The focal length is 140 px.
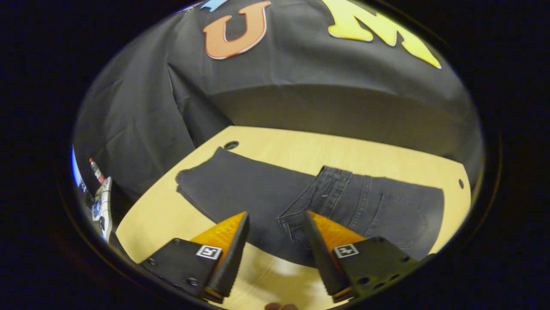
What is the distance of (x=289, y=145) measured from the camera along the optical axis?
40.6cm

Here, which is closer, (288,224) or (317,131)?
(288,224)

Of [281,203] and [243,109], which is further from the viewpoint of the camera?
[243,109]

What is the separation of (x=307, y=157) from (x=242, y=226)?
0.915 ft

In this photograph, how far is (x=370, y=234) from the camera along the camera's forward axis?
14.1cm

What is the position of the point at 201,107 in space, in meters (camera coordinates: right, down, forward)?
(-0.368, -0.285, 0.566)

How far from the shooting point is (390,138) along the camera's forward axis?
1.056 feet

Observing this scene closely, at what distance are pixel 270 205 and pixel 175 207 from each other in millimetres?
231

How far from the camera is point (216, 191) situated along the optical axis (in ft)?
0.881

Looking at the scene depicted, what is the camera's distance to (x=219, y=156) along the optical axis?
37.4cm

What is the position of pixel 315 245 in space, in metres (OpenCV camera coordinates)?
(0.031, 0.077, 0.084)

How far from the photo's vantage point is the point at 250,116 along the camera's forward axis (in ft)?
1.654

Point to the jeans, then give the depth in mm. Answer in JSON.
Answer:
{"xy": [240, 189], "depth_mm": 268}

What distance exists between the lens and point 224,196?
255mm

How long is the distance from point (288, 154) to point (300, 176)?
112mm

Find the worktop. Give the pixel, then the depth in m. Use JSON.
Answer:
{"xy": [275, 148], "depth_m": 0.401}

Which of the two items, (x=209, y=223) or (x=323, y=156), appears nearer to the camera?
(x=209, y=223)

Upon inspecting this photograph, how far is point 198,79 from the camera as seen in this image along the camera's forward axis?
0.447 m

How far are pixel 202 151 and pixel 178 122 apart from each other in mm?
442
